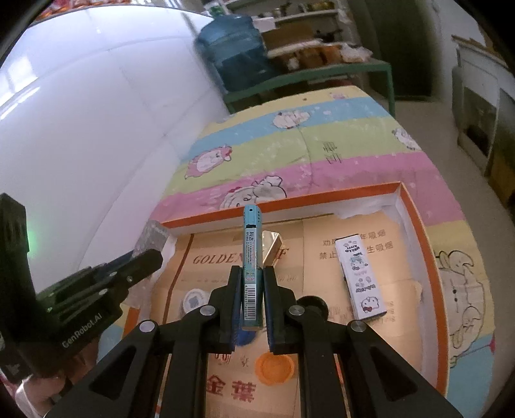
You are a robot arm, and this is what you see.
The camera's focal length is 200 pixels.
### in the photo, does the slim teal box at <252, 254> have to go down or up to get to the orange cap at <274, 368>?
down

### The white cartoon-print box at <360, 277> stays where it is. Does the white cap at <193, 302> need to be moved left or right to reach it?
right

### To bring the white cap at <193, 302> over to the orange cap at <274, 368>, does the robot need to move it down or up in the image?
down

### Should the white cartoon-print box at <360, 277> go down or up in the frame in order to reach the orange cap at <274, 368>?
down

### In the picture, would the white cartoon-print box at <360, 277> be moved right or left to get to the slim teal box at <252, 254>?
left

